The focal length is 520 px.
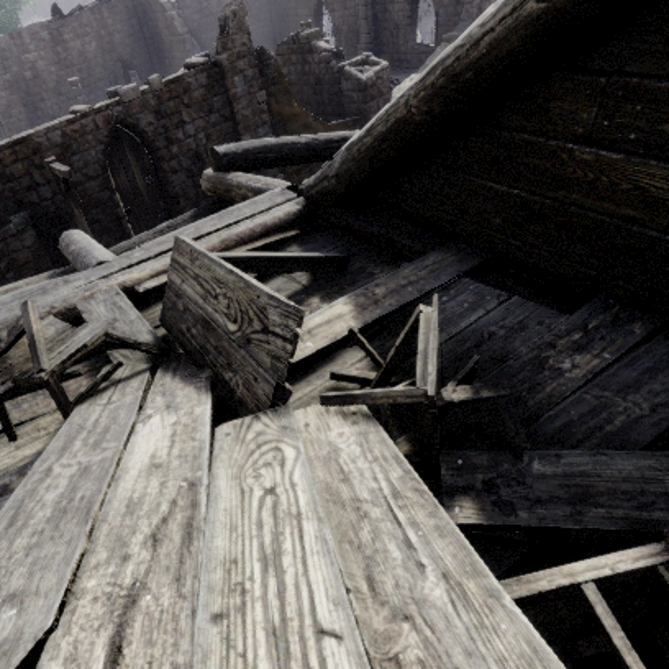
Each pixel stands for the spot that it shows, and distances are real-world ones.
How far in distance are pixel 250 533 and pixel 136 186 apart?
17.2m

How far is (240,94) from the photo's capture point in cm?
1707

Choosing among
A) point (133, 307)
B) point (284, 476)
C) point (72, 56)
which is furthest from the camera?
point (72, 56)

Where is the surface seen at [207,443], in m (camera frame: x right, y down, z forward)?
(-0.54, 0.46, 2.15)

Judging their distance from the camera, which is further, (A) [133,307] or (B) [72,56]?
(B) [72,56]

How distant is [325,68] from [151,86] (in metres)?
8.80

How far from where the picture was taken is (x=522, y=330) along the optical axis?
10.6ft

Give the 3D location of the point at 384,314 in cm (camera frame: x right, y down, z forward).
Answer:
(30, -13, 349)

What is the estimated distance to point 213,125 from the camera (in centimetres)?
1716

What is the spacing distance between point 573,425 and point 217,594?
1878 millimetres

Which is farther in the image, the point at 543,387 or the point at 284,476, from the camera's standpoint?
the point at 543,387

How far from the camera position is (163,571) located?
137cm

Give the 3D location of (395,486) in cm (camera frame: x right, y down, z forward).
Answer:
(20, 51, 181)

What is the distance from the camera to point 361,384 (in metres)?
3.01

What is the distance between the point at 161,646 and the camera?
44.3 inches

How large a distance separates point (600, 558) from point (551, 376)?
1.47 meters

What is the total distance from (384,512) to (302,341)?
177 centimetres

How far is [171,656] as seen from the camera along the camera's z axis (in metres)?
1.10

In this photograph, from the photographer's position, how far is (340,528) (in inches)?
64.2

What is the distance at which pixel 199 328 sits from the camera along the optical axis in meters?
3.38

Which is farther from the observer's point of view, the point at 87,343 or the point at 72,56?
the point at 72,56

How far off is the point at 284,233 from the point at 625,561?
4.15m

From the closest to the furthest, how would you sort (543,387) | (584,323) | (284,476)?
(284,476), (543,387), (584,323)
